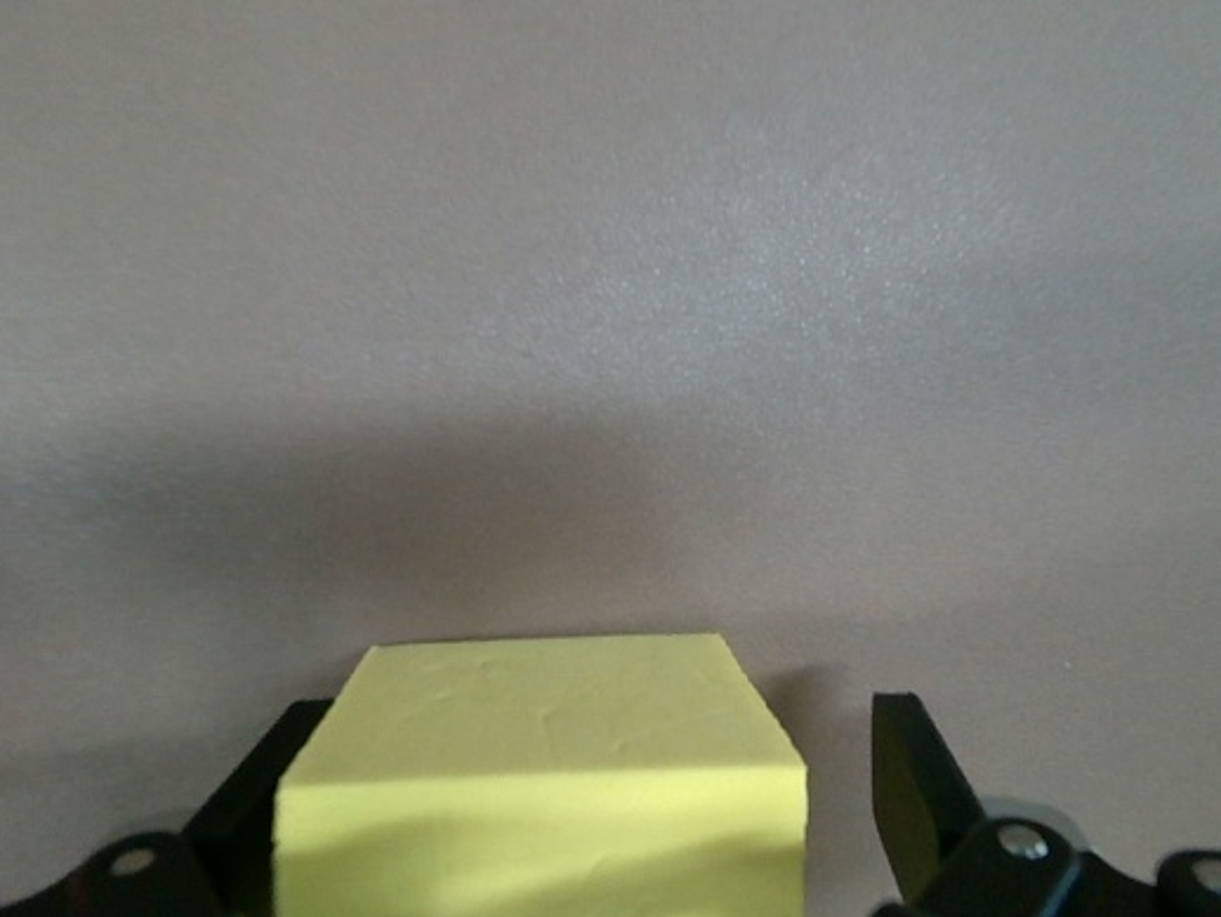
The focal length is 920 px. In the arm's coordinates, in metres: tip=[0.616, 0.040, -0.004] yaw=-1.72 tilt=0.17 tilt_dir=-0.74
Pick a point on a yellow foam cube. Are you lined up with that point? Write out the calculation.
Yellow foam cube: at (540, 790)
Where the gripper would land: (607, 715)
Gap right in the image ~ -0.010 m
Gap up in the image ~ 0.011 m (measured in the arm's xy plane; from this camera angle, the point appears below the landing spot)
Image right, in the arm's axes = (cos(yaw), sin(yaw)) = (cos(-1.72), sin(-1.72)) = (-0.149, -0.989)
Image up, in the arm's axes = (-sin(yaw), cos(yaw)) = (0.989, -0.149)
Move = gap right * image right + gap up * image up = -0.010 * (-0.149, -0.989) + 0.011 * (0.989, -0.149) = (0.012, 0.008) m
Target = tip + move = (0.616, 0.040) + (0.012, 0.008) = (0.628, 0.048) m
Length of the move = sqrt(0.012**2 + 0.008**2) = 0.014 m
Lined up (within 0.02 m)? 0.014 < 0.02, so yes
